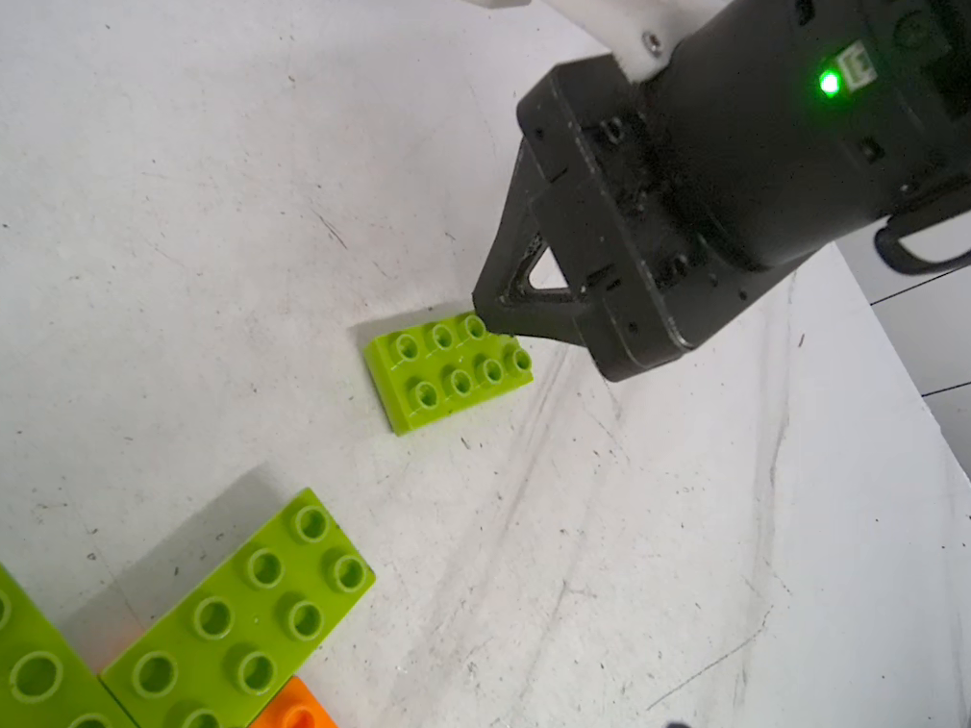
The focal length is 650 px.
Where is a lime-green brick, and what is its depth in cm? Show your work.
Location: (446, 364)
Endpoints: (432, 322), (467, 407)
Span in the image = sqrt((467 - 432)^2 + (407 - 322)^2) = 92 px
Real span ≈ 3.1 cm
Depth = focal length * real span / span in the image = 650 * 3.1 / 92 = 21.9 cm
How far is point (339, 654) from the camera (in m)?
0.186
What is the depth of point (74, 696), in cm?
13.4
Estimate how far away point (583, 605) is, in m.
0.240
